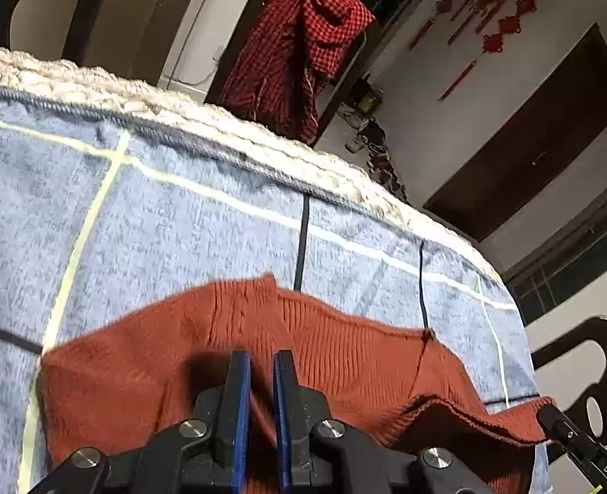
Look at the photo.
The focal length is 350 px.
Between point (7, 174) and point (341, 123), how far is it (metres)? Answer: 2.602 metres
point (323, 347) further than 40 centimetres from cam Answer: nope
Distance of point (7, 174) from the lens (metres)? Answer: 0.177 metres
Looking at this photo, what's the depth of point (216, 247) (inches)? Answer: 9.7 inches
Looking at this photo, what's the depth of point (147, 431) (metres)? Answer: 0.146 metres
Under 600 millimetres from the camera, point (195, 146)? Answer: yep
